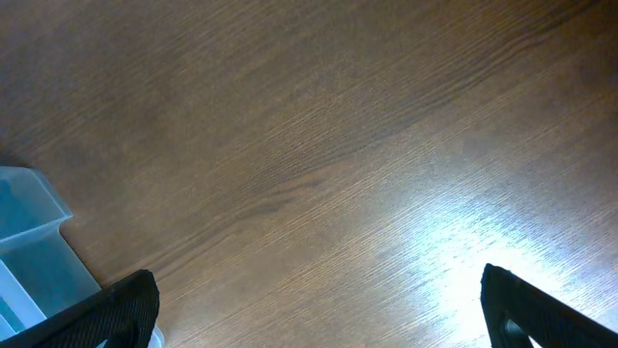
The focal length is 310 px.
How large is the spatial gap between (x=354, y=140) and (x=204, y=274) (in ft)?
0.685

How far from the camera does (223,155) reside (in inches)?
12.60

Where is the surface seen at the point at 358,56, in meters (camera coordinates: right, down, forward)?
(0.053, -0.118, 0.317)

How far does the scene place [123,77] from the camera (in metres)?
0.314

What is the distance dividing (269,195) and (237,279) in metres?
0.095

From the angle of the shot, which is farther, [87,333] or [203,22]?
[203,22]

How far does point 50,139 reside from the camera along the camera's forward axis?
31.6cm

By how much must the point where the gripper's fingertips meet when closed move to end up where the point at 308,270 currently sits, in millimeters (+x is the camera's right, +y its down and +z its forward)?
(3, 67, 233)

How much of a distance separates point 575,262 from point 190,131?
1.407 feet

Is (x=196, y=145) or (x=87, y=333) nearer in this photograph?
(x=87, y=333)

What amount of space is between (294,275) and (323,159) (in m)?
0.126

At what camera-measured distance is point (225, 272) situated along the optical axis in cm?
32.6

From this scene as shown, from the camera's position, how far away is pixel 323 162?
12.68 inches

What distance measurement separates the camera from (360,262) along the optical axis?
328mm

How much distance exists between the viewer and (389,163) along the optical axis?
323 mm

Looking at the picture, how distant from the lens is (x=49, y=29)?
311 mm

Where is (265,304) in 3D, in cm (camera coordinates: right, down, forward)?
(-4.3, 13.9, 32.9)

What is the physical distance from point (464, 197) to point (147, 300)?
0.318 m

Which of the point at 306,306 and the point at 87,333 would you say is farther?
the point at 306,306

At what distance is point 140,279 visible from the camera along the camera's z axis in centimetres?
8.7

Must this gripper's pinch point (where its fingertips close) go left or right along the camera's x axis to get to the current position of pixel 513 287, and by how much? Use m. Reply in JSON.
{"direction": "right", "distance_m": 0.053}

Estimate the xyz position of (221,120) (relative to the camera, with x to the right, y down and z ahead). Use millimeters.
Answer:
(-86, -53, 318)

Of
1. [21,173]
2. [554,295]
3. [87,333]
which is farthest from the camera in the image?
[554,295]

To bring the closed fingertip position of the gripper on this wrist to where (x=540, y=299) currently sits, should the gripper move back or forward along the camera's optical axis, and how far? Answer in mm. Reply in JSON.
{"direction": "back", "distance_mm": 23}

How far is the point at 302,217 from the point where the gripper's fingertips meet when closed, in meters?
0.230

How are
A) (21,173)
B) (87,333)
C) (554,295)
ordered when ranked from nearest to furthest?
(87,333), (21,173), (554,295)

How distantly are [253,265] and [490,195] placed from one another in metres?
0.258
